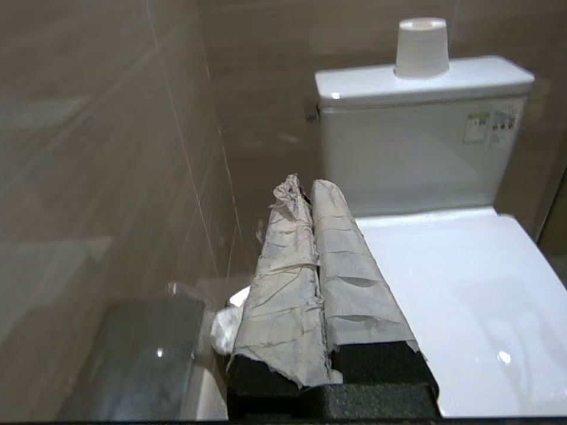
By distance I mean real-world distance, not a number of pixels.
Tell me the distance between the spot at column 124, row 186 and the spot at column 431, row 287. 0.564 m
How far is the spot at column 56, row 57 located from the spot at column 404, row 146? 0.672 m
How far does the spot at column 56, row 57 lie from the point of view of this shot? 0.337 m
